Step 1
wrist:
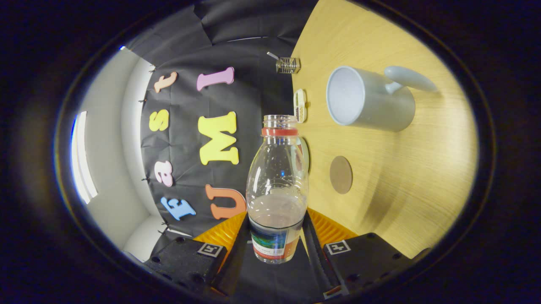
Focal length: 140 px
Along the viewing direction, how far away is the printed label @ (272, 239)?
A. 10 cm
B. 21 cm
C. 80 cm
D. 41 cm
A.
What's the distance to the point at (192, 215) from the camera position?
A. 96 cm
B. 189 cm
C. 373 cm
A.
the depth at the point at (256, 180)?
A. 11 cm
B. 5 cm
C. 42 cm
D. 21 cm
A.
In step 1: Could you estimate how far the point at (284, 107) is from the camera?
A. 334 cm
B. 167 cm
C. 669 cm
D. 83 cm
D.
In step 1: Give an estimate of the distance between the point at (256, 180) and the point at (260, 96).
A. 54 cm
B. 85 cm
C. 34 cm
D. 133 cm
B.
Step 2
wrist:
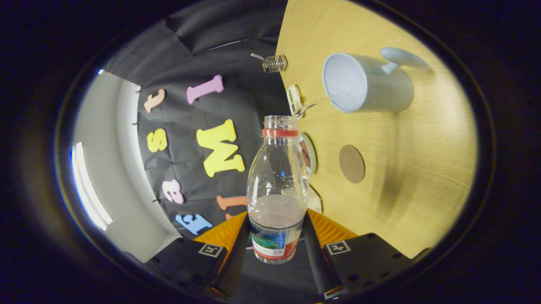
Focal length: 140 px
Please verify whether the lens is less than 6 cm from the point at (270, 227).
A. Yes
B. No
B.
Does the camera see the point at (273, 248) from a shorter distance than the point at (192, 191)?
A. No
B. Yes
B.
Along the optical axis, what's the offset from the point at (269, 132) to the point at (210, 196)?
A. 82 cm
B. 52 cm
A.
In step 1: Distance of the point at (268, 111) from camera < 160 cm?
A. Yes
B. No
A.
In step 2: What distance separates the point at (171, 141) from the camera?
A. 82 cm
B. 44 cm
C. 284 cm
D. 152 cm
A.
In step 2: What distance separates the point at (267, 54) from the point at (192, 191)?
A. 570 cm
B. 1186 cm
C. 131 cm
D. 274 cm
C.
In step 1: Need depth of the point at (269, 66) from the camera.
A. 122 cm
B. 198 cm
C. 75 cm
C.
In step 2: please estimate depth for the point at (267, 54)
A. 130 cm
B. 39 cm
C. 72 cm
C.
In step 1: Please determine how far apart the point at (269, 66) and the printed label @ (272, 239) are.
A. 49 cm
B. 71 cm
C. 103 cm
C.
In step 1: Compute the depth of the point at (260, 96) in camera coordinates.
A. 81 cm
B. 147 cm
A.
